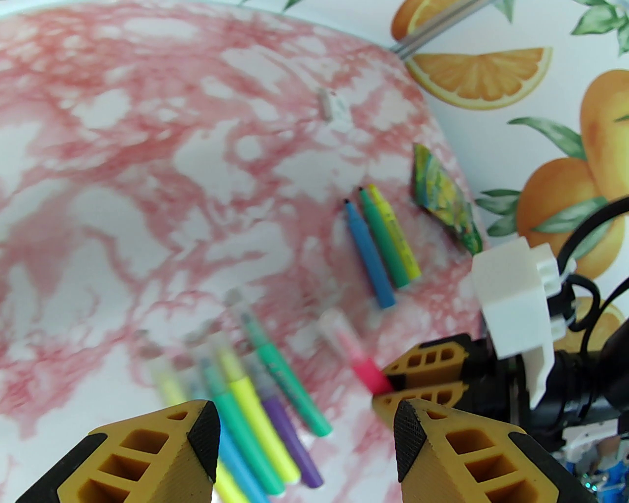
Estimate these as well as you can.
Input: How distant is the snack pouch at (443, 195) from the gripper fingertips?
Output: 42.4 cm
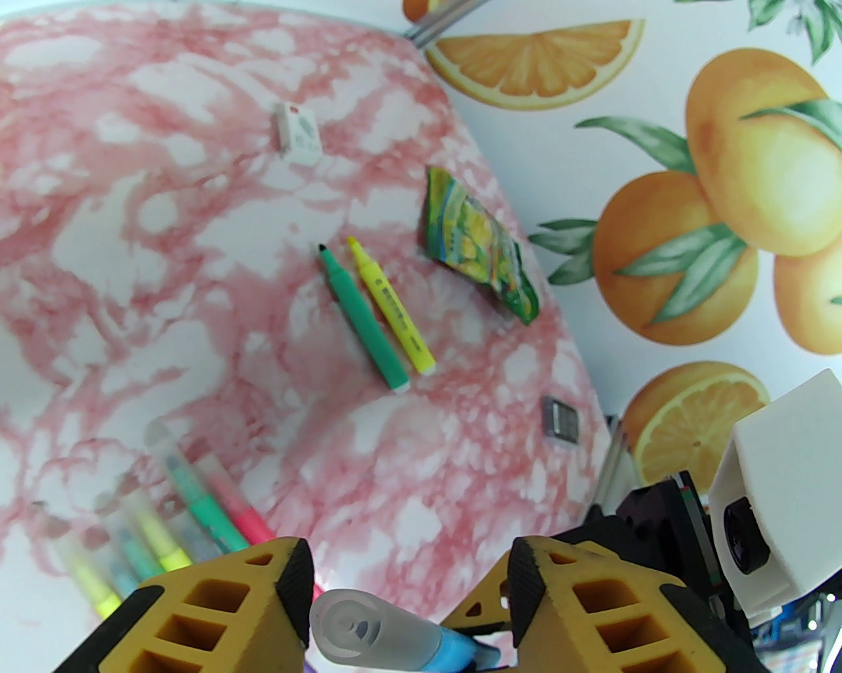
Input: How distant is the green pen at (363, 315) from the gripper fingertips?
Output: 23.4 cm
